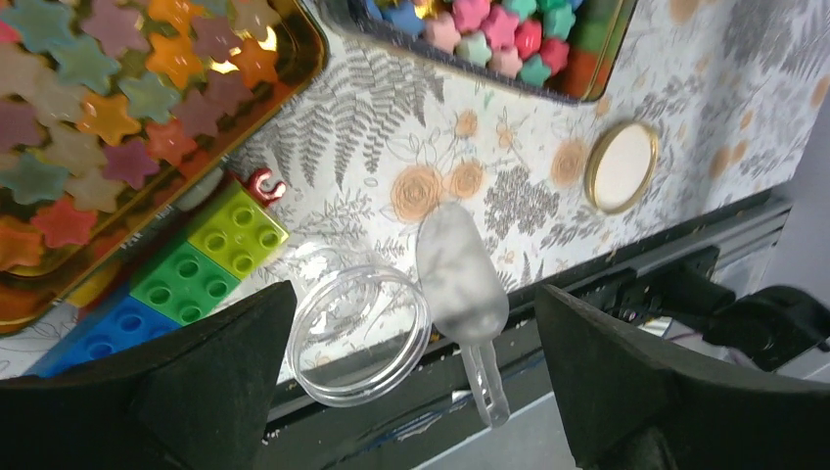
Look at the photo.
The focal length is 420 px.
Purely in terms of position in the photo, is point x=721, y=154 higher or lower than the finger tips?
Point x=721, y=154 is higher in the photo.
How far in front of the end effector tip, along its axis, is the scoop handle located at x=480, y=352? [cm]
Close to 7.3 centimeters.
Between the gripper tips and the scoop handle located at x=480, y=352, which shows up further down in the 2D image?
In the 2D image, the scoop handle located at x=480, y=352 appears further down.
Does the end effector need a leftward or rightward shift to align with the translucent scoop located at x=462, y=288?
Right, as far as I can tell.
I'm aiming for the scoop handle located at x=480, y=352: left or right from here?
Right, judging by the image.
